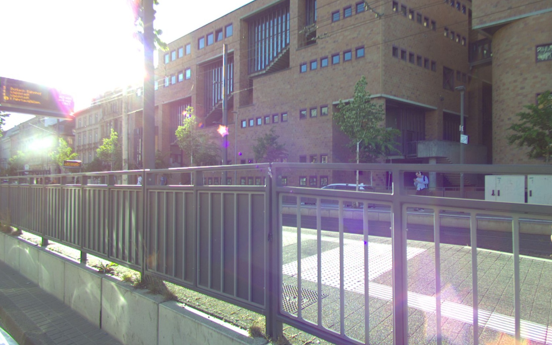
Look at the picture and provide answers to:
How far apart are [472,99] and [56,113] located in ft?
134

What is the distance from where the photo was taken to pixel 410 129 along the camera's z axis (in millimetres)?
32217

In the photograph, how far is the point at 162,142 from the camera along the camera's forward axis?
164 ft

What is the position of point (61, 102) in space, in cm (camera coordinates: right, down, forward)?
(-574, -181, 895)

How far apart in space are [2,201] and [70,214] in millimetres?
3765

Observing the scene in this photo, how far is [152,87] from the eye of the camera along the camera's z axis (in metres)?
3.09

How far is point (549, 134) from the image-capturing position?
19.2 metres

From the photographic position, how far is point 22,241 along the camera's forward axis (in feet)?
16.3

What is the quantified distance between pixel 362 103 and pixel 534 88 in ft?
56.7

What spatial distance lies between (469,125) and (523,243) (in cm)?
3558

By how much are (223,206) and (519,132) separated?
1778 cm

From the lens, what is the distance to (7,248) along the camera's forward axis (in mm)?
5409

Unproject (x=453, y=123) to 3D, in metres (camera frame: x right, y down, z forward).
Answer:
(19.21, -5.11, 36.78)

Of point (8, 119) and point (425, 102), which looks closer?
point (8, 119)

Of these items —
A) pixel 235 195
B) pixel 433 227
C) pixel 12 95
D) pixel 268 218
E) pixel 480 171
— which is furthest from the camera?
pixel 480 171

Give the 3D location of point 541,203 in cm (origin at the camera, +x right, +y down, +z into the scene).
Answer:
(864, 98, 1103)

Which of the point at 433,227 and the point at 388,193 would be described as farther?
the point at 388,193

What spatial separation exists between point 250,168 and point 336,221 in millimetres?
25704

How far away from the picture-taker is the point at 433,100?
32.3 metres

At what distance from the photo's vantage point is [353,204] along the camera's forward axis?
14.8m

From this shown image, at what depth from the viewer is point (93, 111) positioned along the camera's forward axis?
218 feet

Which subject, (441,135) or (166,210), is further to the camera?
(441,135)

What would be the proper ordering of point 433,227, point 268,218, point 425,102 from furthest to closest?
point 425,102 > point 268,218 > point 433,227
